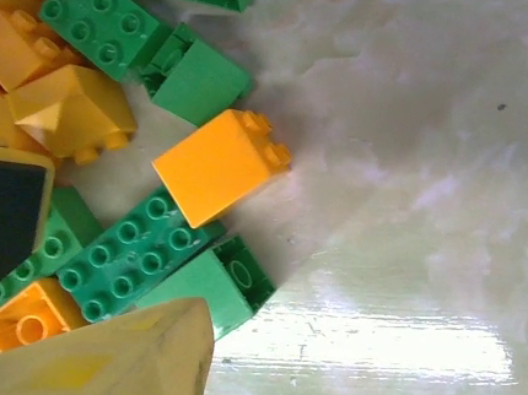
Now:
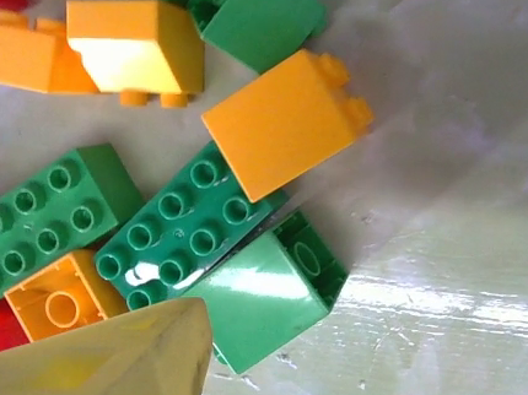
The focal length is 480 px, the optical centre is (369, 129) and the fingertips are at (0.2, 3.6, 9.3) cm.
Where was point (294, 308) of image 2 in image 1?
[226, 316]
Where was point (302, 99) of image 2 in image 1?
[229, 146]
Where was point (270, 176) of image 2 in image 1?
[206, 207]
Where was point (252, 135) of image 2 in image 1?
[191, 175]
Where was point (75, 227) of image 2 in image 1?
[46, 255]
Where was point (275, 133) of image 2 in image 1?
[209, 173]
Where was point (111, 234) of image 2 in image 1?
[75, 257]
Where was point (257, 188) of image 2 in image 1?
[196, 217]
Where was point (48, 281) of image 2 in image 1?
[18, 310]
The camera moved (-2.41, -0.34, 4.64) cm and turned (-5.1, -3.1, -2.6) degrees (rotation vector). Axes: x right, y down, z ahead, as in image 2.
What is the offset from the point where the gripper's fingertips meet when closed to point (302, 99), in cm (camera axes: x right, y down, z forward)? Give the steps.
In image 1: (229, 146)
Lens distortion: small
Without the rotation = (229, 146) rotated by (5.1, 3.1, 2.6) degrees = (257, 98)
Disparity in x = 257 − 302 = -45 px
Pixels from centre = 257 − 369 = -112 px
Depth = (focal length × move right − pixels from centre × move ahead) / disparity = (480 × (-2.41) − (-112) × 4.64) / (-45) = (-1156.8 − (-519.68)) / (-45) = -637.12 / (-45) = 14.2 cm
Right of the camera = (x − centre x) × depth / focal length = (302 − 369) × 14.2 / 480 = -2.0 cm
Down from the camera = (y − centre y) × depth / focal length = (99 − 129) × 14.2 / 480 = -0.9 cm
From the fingertips = (right, down, depth) − fingertips = (-2.0, -0.9, 14.2) − (0.2, 3.6, 9.3) = (-2.2, -4.5, 4.9) cm
Between the fingers? no
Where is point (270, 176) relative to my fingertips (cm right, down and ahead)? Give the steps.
In image 1: (206, 207)
Lens distortion: small
Without the rotation = (206, 207) rotated by (5.1, 3.1, 2.6) degrees = (234, 156)
Disparity in x = 234 − 270 = -36 px
Pixels from centre = 234 − 369 = -135 px
Depth = (focal length × move right − pixels from centre × move ahead) / disparity = (480 × (-2.41) − (-135) × 4.64) / (-36) = (-1156.8 − (-626.4)) / (-36) = -530.4 / (-36) = 14.7 cm
Right of the camera = (x − centre x) × depth / focal length = (270 − 369) × 14.7 / 480 = -3.0 cm
Down from the camera = (y − centre y) × depth / focal length = (176 − 129) × 14.7 / 480 = 1.4 cm
From the fingertips = (right, down, depth) − fingertips = (-3.0, 1.4, 14.7) − (0.2, 3.6, 9.3) = (-3.2, -2.2, 5.4) cm
Between the fingers? no
